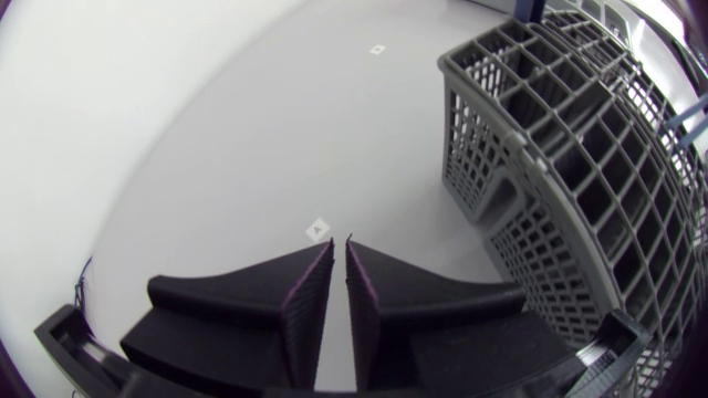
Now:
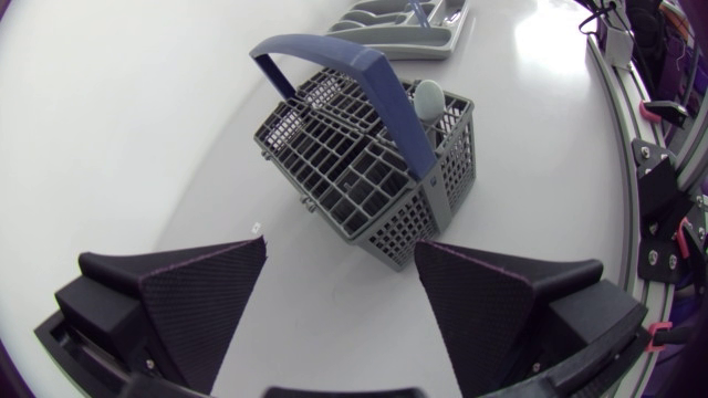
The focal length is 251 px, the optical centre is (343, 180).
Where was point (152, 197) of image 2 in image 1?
[138, 104]
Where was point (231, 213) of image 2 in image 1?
[262, 175]
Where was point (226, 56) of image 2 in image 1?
out of view
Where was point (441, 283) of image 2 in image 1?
on the gripper
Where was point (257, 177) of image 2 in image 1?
[327, 122]
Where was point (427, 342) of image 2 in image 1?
out of view
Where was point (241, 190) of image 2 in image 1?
[289, 136]
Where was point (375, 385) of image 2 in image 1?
out of view
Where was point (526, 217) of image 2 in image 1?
out of view
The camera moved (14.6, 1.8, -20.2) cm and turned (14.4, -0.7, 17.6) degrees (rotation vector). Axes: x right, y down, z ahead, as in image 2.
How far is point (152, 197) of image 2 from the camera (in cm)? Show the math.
Same point in image 1: (138, 104)
Lens distortion: too large to triangulate
Estimated depth ≈ 54.4 cm
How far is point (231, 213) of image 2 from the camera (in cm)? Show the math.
Same point in image 1: (262, 175)
Lens distortion: too large to triangulate
Estimated depth ≈ 44.9 cm
